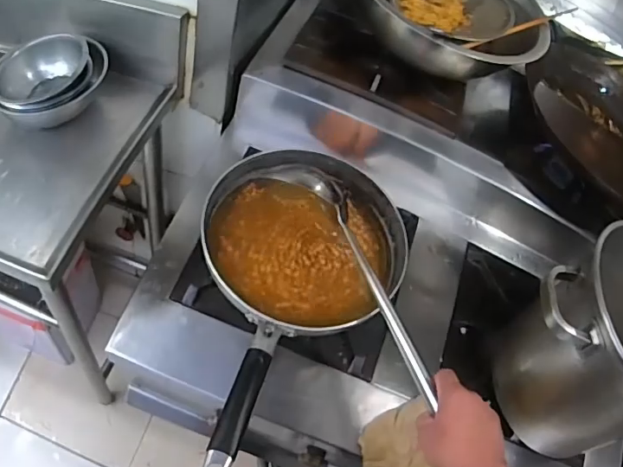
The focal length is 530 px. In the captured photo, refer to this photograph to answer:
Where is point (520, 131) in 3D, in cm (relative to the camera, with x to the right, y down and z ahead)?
(40.3, -21.1, 96.9)

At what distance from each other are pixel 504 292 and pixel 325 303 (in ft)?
1.116

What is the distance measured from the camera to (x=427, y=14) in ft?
2.889

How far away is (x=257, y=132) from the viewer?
0.952m

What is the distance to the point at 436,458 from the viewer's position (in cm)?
50.7

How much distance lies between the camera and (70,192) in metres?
0.700

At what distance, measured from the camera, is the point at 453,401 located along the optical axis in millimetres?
529

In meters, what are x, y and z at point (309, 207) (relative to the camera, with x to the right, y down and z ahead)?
(-0.003, -0.039, 0.801)

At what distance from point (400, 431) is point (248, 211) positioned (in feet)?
1.241

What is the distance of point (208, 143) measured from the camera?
976mm

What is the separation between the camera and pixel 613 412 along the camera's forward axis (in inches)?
22.45

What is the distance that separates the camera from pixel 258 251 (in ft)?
2.421

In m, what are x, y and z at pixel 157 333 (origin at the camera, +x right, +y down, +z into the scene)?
(-0.217, 0.137, 0.717)

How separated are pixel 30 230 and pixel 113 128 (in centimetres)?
22.0

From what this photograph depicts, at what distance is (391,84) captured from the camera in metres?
0.949
